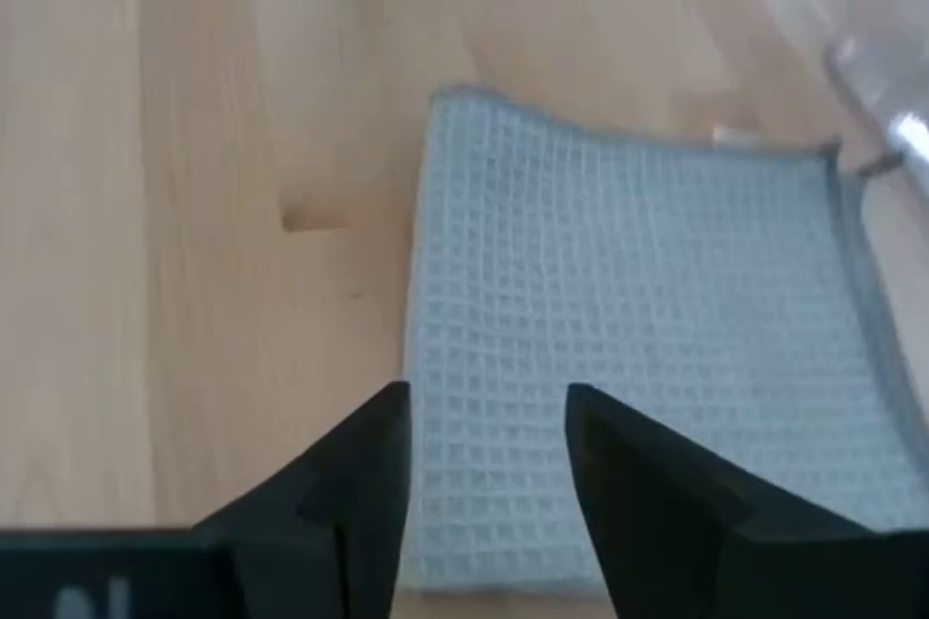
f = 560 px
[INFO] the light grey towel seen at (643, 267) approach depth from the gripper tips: 12.3cm
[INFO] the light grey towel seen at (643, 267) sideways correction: 7.0cm right
